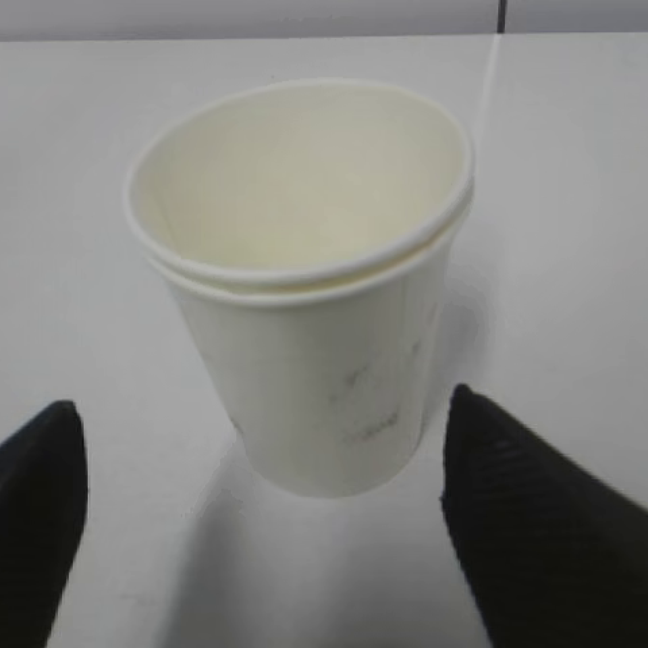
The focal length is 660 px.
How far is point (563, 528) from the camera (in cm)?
8.0
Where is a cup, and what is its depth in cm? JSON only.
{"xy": [299, 209], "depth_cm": 17.5}
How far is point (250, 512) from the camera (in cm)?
17.7
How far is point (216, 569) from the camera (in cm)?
16.7
